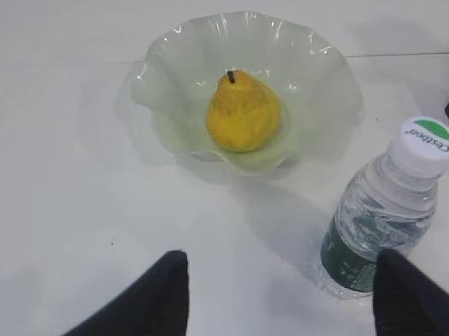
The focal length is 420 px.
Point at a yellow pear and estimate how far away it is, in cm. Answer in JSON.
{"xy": [244, 114], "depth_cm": 37.7}
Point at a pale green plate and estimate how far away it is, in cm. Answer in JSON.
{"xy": [310, 76], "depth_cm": 46.2}
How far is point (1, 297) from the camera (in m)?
0.323
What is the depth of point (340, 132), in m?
0.400
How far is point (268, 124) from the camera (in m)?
0.397
